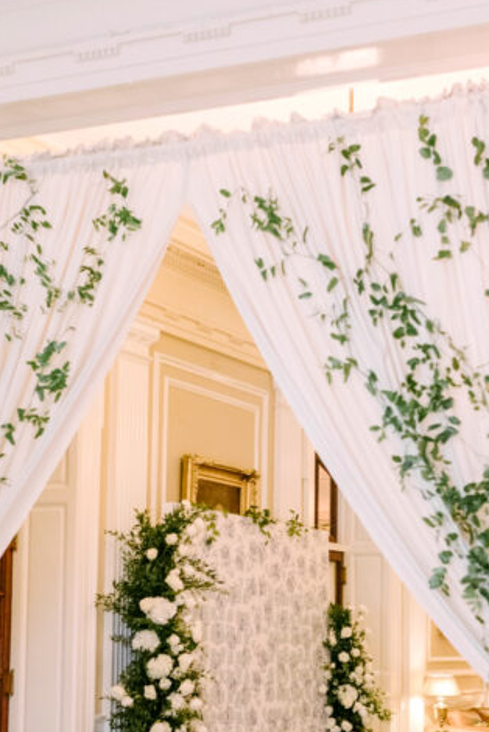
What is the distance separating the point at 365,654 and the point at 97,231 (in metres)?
5.00

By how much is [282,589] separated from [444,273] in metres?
4.59

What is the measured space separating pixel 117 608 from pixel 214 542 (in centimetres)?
72

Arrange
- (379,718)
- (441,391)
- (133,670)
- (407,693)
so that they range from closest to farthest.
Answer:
(441,391) < (133,670) < (379,718) < (407,693)

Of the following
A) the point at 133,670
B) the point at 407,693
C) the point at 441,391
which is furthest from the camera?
the point at 407,693

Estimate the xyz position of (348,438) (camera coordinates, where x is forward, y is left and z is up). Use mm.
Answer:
(4345, -314, -220)

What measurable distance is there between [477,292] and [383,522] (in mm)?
733

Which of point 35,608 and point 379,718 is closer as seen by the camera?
point 35,608

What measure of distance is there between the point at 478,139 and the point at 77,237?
4.63 feet

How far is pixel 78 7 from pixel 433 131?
1.22 metres

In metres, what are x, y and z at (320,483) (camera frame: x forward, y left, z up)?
(10.45, -0.55, -0.86)

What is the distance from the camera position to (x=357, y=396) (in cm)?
435

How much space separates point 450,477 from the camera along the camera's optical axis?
4.16 meters

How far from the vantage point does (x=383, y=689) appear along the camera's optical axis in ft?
34.4

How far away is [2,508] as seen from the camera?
489cm

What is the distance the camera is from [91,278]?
483 centimetres

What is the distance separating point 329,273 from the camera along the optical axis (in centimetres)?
447

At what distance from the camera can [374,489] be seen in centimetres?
427

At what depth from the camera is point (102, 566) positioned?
7513 mm

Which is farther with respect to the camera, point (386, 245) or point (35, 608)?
point (35, 608)

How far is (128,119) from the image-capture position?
4916mm

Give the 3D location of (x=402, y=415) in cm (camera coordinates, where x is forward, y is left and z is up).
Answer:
(423, -47, -15)

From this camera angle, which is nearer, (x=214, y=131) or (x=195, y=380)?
(x=214, y=131)
